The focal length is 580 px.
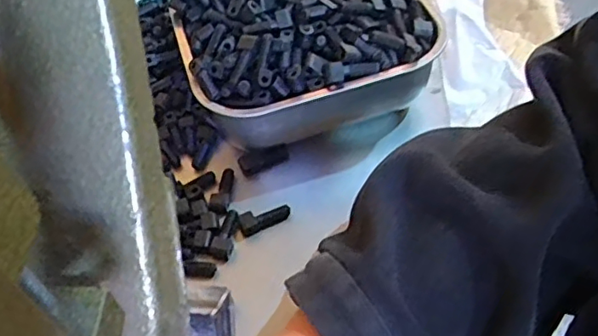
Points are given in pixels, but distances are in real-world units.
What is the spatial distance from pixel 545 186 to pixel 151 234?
223 mm

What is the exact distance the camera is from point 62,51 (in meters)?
0.113

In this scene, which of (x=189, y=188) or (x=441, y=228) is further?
(x=189, y=188)

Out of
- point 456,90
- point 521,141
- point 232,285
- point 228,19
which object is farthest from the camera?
point 456,90

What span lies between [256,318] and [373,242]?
0.102 m

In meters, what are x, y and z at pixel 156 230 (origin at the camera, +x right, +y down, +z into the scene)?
(-0.032, 0.014, 0.128)

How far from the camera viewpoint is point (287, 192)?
418mm

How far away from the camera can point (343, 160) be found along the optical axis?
439mm

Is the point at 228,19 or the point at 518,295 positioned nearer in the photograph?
the point at 518,295

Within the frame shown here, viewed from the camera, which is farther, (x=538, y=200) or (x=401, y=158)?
(x=401, y=158)

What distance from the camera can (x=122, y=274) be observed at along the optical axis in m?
0.126

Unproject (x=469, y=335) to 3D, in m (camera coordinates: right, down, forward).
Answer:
(0.080, 0.080, 0.290)

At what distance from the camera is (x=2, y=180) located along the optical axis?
77mm

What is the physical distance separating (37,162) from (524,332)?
25.2 cm

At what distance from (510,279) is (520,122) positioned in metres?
0.091

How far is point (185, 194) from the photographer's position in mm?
399

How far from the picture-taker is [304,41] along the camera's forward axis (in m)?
0.398

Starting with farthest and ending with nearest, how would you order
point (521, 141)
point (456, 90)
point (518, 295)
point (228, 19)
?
point (456, 90)
point (228, 19)
point (521, 141)
point (518, 295)

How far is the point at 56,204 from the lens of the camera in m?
0.123

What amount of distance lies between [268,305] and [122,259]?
0.808 ft

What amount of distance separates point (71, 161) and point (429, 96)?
37.5 centimetres

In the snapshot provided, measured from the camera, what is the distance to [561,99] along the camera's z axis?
12.57 inches

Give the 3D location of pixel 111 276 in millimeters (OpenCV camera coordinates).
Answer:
(-42, 24, 127)
